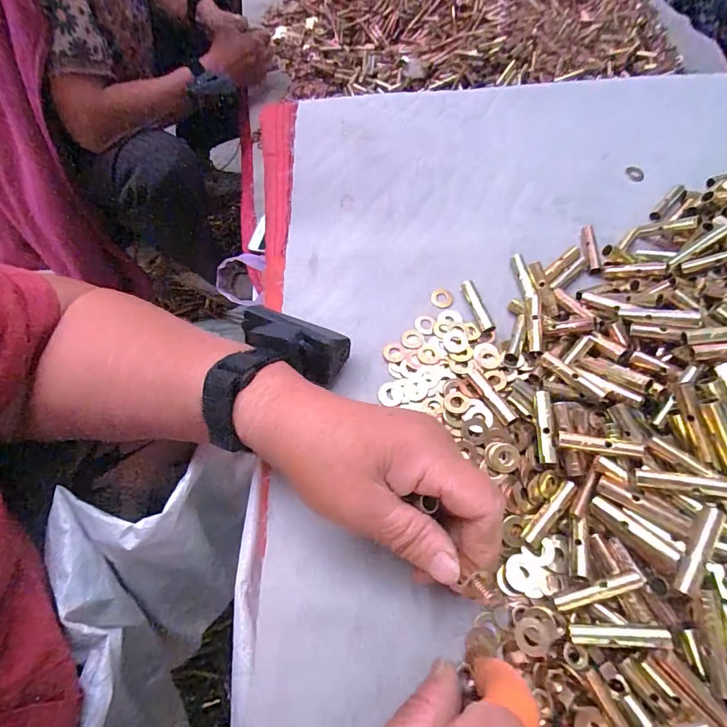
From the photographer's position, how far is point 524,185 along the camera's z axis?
37.1 cm

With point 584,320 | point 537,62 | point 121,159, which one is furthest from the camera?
point 537,62

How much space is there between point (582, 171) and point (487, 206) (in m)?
0.09

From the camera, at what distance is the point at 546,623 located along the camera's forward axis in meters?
0.22

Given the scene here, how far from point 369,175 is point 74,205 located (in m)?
0.61

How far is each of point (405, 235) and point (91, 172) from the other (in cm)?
58.3

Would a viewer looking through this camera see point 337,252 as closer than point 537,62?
Yes

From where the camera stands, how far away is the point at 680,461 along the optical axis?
226 mm

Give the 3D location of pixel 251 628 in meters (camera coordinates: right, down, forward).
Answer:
(-0.070, 0.165, 0.269)

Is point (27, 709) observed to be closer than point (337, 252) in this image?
Yes

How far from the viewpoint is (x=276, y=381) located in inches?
8.99

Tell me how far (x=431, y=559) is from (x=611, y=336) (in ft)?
0.61

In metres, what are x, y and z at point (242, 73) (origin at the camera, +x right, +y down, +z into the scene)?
(-0.220, -0.534, 0.772)

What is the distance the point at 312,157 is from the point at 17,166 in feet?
2.04

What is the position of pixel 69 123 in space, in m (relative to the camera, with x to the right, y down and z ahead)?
(-0.416, -0.341, 0.600)

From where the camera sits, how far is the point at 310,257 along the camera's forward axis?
0.33 m

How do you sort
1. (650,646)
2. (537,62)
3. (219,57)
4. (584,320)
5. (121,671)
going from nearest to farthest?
(650,646) → (584,320) → (121,671) → (537,62) → (219,57)

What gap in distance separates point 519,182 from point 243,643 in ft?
1.34

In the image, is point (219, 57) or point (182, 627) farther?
point (219, 57)

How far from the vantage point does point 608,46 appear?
76.0cm

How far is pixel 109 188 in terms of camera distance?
0.67 meters

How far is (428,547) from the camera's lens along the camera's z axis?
19.8 cm

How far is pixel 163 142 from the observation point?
0.63m
